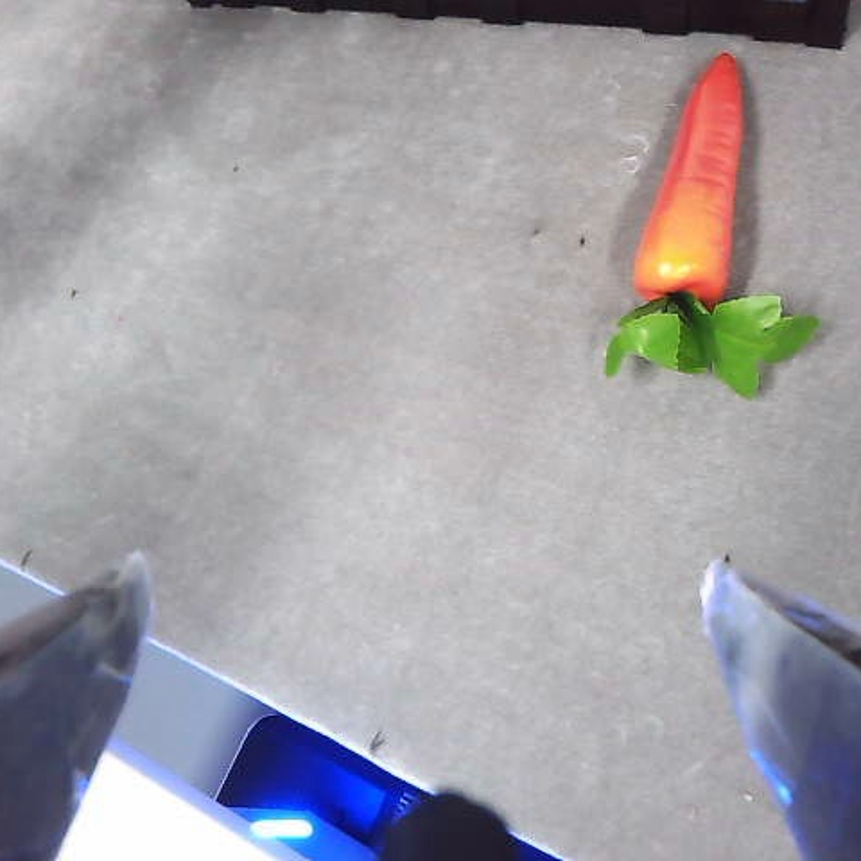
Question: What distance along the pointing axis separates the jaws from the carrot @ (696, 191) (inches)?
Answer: Approx. 9.7 in

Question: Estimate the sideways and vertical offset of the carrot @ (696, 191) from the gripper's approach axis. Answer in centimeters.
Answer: Right by 11.4 cm and up by 4.1 cm

